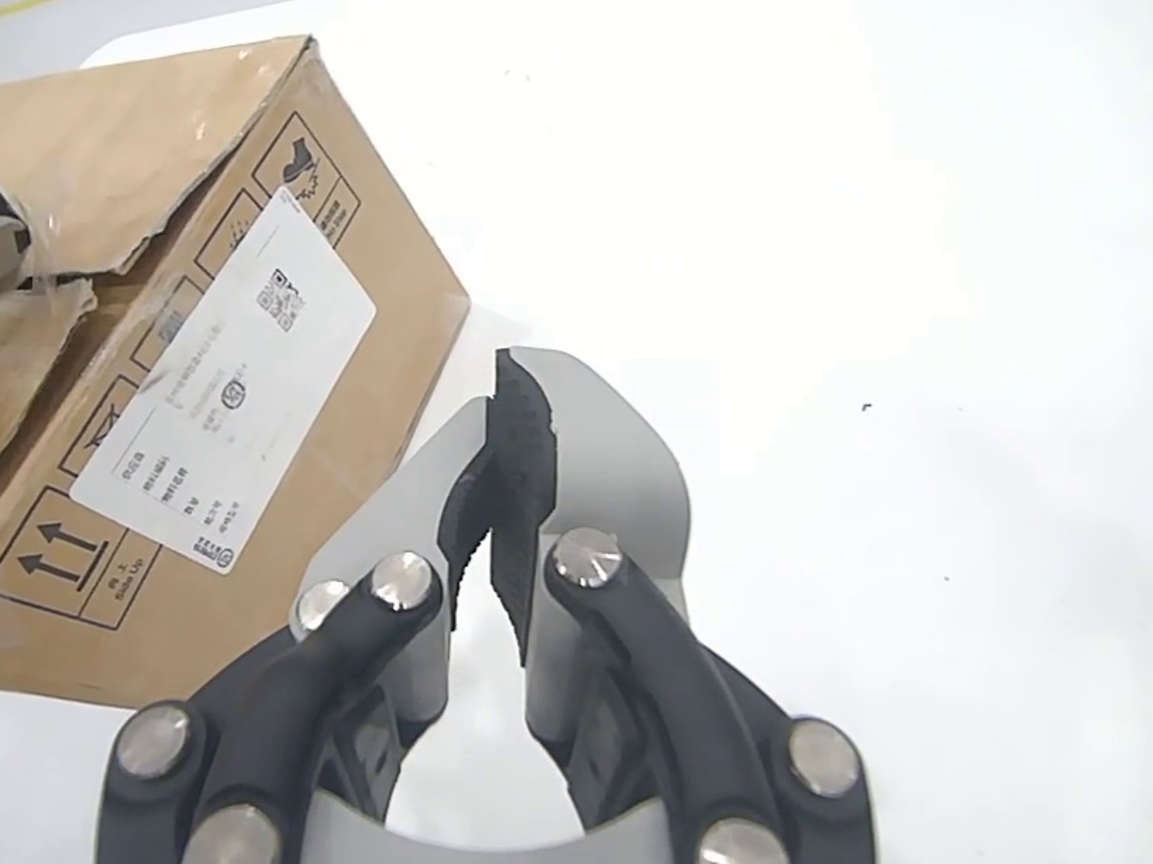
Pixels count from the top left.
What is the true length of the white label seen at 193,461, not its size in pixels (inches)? 4.8 inches
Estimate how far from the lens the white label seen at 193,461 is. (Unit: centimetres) 22.8 centimetres
